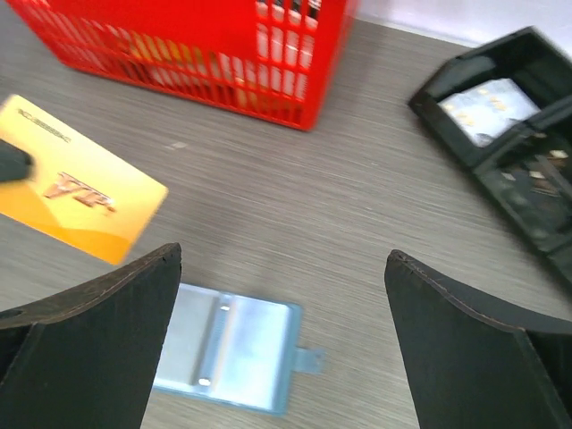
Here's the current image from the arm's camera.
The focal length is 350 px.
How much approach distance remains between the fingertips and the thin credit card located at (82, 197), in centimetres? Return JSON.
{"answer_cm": 4.3}
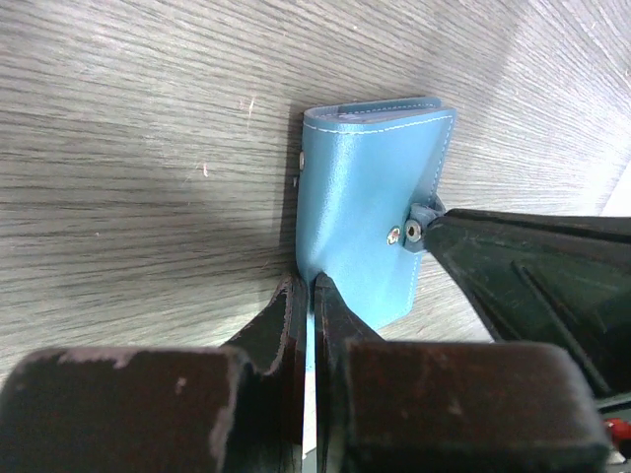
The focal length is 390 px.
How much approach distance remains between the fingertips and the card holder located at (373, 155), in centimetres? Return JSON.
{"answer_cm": 2.1}
